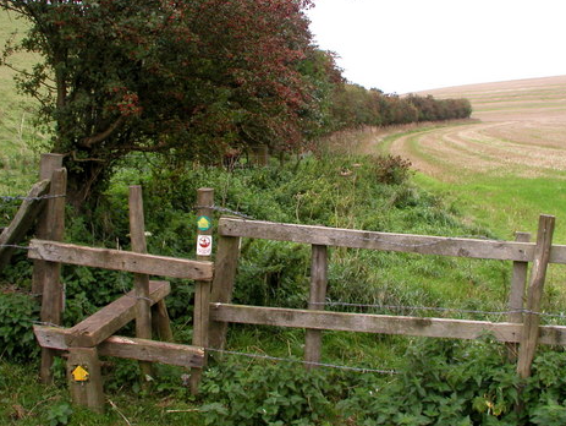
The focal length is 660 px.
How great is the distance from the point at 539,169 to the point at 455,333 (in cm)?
2486

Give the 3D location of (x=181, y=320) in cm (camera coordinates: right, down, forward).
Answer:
(-101, 106, 650)

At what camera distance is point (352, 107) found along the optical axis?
94.5ft

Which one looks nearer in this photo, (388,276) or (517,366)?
(517,366)

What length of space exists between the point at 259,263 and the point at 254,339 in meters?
1.02

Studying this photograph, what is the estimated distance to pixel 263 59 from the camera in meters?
7.99

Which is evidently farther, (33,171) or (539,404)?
(33,171)

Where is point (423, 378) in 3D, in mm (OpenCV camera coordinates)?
(1032, 1216, 4783)

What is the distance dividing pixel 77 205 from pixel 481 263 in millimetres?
6252

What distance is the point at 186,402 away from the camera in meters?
5.20

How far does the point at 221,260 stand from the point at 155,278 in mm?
1722

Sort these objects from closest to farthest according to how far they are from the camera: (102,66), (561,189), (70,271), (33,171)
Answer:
(70,271)
(102,66)
(33,171)
(561,189)

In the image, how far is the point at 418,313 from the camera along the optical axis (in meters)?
6.91

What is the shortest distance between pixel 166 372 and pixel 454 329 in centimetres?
235

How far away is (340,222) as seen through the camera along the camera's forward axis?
33.0 feet

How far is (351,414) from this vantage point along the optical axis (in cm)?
500

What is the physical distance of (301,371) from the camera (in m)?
5.12

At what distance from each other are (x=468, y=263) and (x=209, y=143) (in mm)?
4511

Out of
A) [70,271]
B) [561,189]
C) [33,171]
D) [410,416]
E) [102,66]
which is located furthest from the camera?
[561,189]

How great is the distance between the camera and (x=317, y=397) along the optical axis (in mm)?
5017

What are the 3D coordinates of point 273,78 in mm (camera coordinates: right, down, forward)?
(-122, -1673, 8255)

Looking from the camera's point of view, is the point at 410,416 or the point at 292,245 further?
the point at 292,245

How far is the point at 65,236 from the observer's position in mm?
6960
